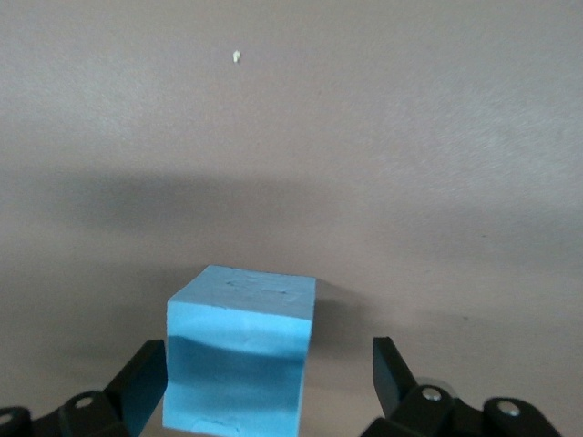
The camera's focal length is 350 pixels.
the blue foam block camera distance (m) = 0.143
